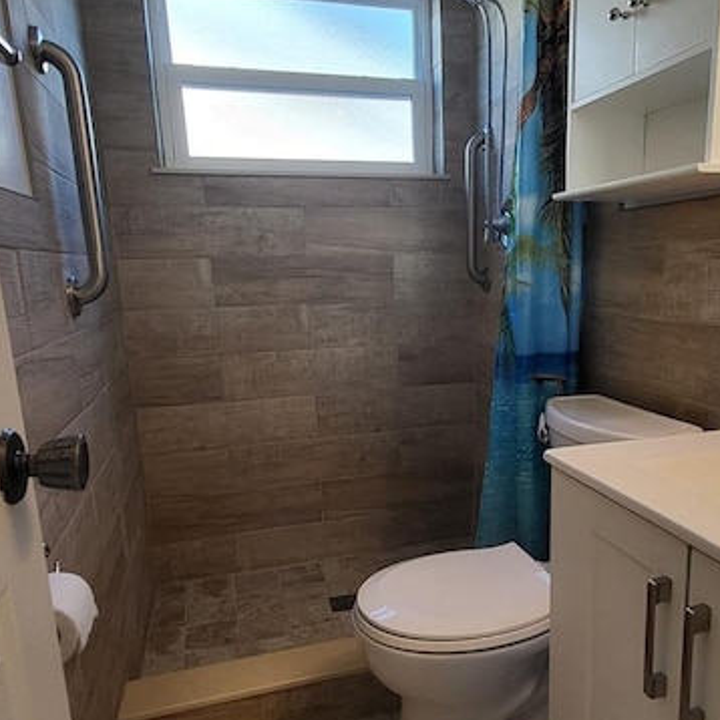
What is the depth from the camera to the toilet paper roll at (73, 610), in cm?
101.3
